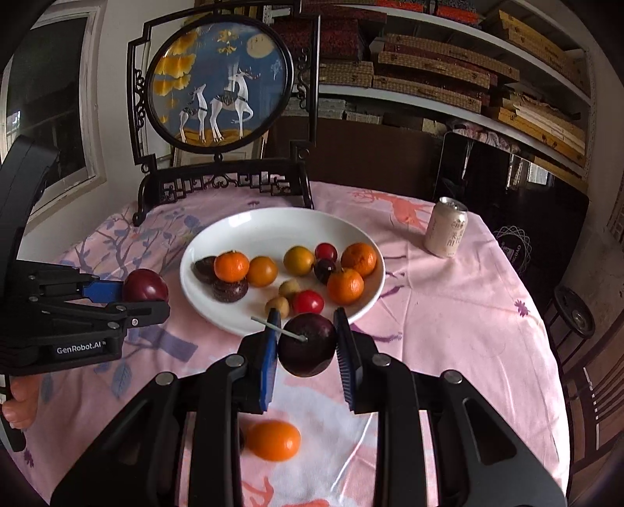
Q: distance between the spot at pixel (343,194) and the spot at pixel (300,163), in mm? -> The vector from the spot at pixel (343,194) to the spot at pixel (300,163) has a length of 141mm.
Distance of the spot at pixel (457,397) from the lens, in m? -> Measured from the camera, the spot at pixel (457,397) is 0.052m away.
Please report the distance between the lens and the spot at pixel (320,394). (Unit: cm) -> The depth of the spot at pixel (320,394) is 18.7cm.
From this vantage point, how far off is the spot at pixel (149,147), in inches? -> In camera coordinates, the spot at pixel (149,147) has a depth of 43.6in.
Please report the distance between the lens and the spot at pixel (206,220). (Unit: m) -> The spot at pixel (206,220) has a depth from the camera of 0.420m.
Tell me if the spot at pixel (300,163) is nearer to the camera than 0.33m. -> Nope
